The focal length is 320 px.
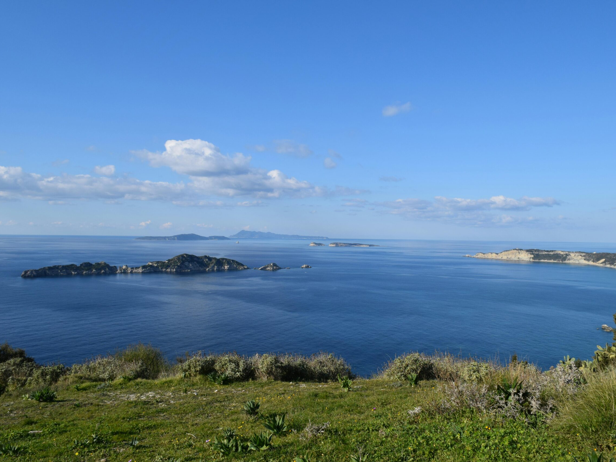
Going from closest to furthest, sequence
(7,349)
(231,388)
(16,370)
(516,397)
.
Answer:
(516,397)
(231,388)
(16,370)
(7,349)

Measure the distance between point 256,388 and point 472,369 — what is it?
461 inches

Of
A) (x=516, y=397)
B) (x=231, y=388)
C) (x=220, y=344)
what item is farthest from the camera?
(x=220, y=344)

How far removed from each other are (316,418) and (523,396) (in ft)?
21.6

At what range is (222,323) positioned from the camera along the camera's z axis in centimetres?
5746

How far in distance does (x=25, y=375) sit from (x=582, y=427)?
33.6 metres

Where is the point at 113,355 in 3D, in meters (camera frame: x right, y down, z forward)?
(-23.56, 15.30, 39.24)

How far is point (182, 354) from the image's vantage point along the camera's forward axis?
137ft

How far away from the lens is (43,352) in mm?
41823

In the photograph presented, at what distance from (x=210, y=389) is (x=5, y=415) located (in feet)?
28.8

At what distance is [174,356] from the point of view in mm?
40726

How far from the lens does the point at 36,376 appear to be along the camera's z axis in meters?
22.8

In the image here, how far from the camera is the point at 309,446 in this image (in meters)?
8.61

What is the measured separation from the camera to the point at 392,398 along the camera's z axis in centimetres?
1350

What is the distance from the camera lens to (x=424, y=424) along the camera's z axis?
9.36m

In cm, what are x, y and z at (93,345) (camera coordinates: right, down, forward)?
(-2975, 1612, 4492)

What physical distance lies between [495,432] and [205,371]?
18.5 m

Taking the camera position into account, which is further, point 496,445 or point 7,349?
point 7,349

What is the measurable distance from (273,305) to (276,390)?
55847mm

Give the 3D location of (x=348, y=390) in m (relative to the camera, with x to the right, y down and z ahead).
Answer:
(2.13, 8.37, 16.72)

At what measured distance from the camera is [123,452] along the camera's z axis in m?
9.46

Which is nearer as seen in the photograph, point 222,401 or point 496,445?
point 496,445

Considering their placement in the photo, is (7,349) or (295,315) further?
(295,315)
